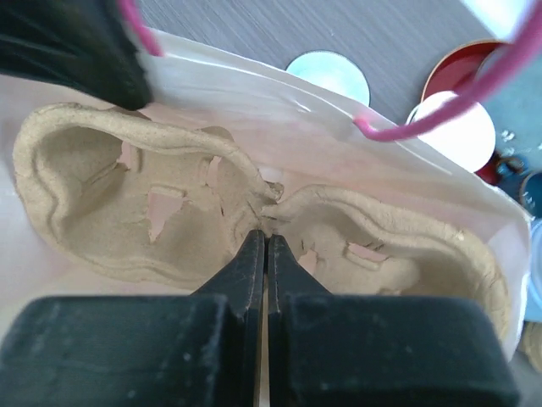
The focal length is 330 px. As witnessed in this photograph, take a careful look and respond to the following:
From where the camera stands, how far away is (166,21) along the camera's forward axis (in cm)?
45.2

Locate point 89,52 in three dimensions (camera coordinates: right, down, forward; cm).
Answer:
(-5.5, -4.5, 9.8)

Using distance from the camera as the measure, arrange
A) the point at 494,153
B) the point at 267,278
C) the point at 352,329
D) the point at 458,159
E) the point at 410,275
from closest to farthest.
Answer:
the point at 352,329 → the point at 267,278 → the point at 410,275 → the point at 458,159 → the point at 494,153

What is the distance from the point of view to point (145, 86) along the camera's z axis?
12.5 cm

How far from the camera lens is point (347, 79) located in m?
0.42

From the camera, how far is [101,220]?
0.542 ft

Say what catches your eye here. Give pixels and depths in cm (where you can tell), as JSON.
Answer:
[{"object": "bag", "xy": [279, 110]}, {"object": "pulp cup carrier", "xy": [135, 195], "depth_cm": 17.0}]

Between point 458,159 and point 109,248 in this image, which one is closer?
point 109,248

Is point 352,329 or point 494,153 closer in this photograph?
point 352,329

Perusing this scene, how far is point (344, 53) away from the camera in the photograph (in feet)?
1.57

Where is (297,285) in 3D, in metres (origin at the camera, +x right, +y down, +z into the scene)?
(0.007, 0.022, 0.087)

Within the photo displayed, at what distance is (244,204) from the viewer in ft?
0.48

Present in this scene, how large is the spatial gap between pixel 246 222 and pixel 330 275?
5.0 centimetres

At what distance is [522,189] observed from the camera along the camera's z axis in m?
0.40

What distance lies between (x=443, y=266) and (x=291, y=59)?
1.313 ft

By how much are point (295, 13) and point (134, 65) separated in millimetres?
443

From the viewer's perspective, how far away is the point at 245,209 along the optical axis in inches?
5.80

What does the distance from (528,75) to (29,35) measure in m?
0.62
